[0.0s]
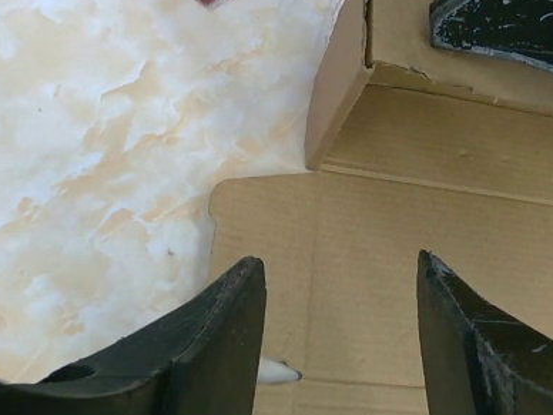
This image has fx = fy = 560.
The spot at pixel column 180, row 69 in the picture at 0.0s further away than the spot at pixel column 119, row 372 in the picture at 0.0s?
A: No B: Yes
B

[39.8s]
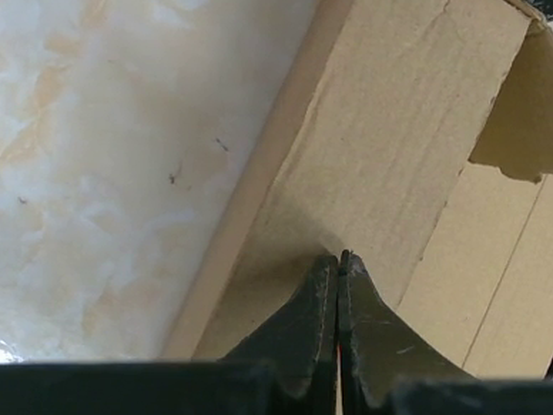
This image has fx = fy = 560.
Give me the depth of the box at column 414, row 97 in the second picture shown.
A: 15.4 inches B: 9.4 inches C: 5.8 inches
C

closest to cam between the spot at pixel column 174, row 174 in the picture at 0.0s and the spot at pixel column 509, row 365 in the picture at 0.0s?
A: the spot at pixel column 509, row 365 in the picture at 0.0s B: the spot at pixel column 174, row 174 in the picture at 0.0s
A

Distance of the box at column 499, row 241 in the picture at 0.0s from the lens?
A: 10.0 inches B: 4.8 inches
A

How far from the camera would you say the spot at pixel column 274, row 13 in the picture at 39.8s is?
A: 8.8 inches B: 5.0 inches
A

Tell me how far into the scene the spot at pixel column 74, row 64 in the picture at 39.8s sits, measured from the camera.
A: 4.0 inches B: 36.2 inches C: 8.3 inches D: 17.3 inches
C

